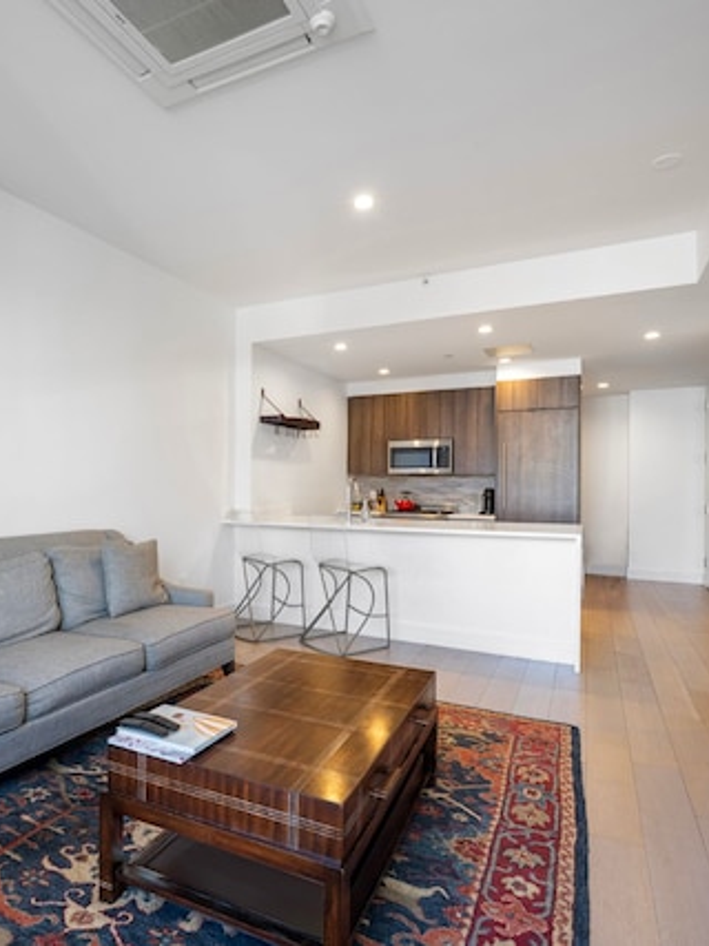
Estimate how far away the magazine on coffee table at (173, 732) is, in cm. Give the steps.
Opposite edges: (108, 742), (237, 722)
Real span ~ 37.9 cm
Span in the image = sqrt((237 - 108)**2 + (742 - 722)**2) = 131 px
Focal length ~ 590 px
Distance from the camera = focal length * real span / span in the image = 590 * 37.9 / 131 = 170.7 cm
